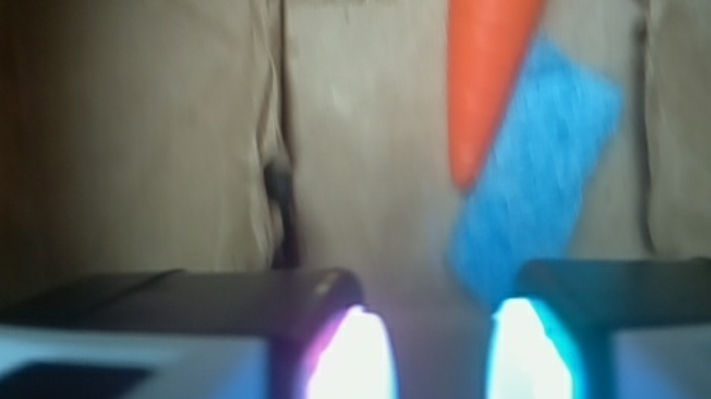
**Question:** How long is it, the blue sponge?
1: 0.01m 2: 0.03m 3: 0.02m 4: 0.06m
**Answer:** 4

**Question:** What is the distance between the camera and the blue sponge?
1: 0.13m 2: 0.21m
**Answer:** 1

